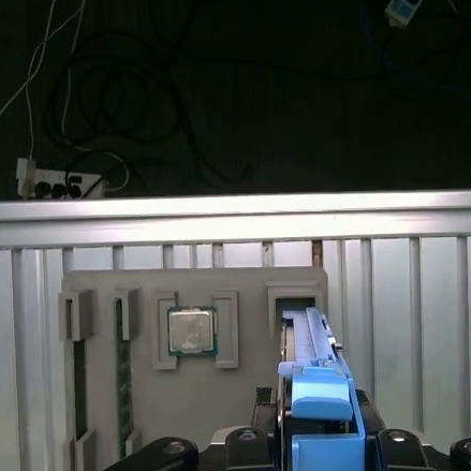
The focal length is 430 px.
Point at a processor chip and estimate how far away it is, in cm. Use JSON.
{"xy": [190, 325], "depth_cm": 32.2}
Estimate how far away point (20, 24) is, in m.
1.152
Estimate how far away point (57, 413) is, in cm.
33.9
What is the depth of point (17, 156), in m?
1.155
